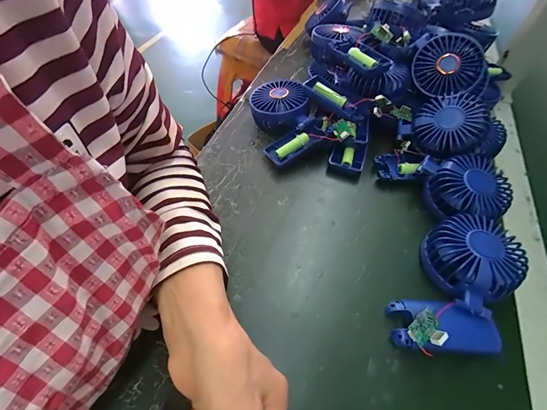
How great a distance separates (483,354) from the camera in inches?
10.22

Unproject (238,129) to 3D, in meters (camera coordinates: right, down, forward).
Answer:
(-0.054, -0.115, 0.443)

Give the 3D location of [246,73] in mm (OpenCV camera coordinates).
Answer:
(-94, -457, 1019)

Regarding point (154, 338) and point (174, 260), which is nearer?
point (174, 260)

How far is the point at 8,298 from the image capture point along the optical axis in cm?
13.8

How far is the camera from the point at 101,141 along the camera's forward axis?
181 millimetres

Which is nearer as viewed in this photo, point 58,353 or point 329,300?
point 58,353

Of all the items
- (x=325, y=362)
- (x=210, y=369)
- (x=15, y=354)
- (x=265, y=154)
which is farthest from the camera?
(x=265, y=154)

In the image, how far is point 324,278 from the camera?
30.6cm

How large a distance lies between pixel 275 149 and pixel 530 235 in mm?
327

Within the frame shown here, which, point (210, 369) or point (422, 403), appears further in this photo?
point (422, 403)

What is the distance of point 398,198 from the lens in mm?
374

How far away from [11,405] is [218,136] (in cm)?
36.0

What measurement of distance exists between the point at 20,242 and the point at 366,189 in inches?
13.75

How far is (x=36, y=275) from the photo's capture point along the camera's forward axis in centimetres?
14.3

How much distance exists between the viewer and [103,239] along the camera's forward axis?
170 mm

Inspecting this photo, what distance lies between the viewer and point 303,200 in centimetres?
36.8

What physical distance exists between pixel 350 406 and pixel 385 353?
5.5cm

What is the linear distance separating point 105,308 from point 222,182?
22.7 centimetres

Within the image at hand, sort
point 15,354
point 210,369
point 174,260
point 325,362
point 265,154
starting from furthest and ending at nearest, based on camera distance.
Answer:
point 265,154
point 325,362
point 174,260
point 210,369
point 15,354

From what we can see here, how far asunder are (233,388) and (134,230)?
0.369 feet

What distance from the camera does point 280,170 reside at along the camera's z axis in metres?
0.395

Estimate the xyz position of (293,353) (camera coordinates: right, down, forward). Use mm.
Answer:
(18, 132, 260)
